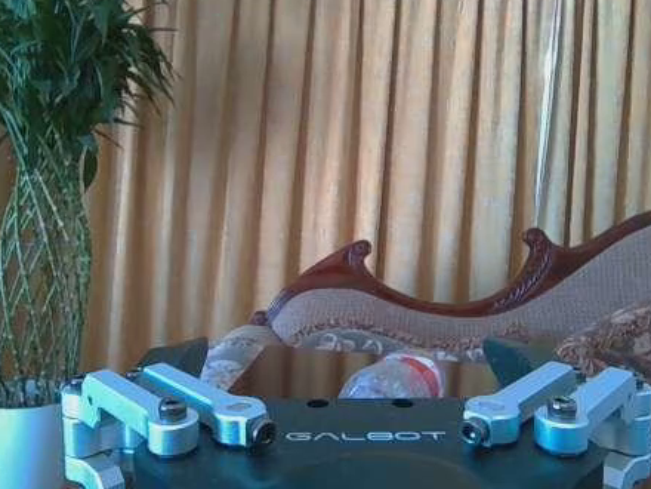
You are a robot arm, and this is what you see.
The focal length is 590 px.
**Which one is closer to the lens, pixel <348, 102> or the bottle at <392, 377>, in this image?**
The bottle at <392, 377>.

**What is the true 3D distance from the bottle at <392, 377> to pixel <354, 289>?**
4.6 ft.

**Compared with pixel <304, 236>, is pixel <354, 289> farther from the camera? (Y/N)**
N.

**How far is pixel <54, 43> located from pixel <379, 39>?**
4.1 ft.

